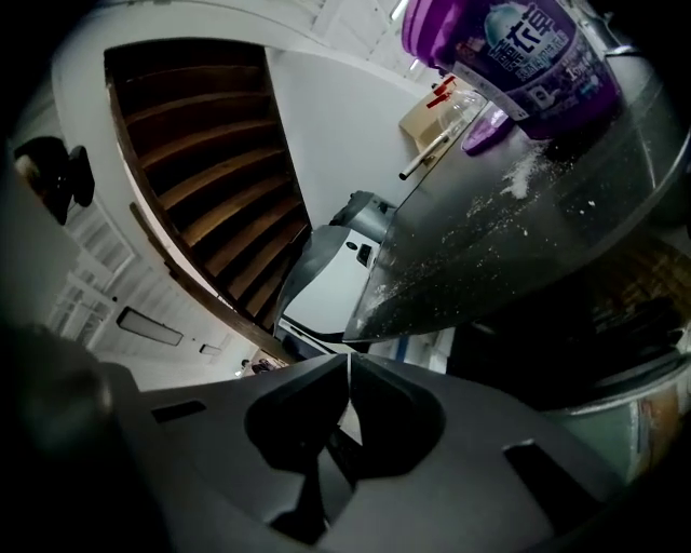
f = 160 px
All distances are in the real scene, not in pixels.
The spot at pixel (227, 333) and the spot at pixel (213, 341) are 56cm apart.
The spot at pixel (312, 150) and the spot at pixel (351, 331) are 160cm apart.
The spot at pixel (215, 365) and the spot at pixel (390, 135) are 559cm apart.
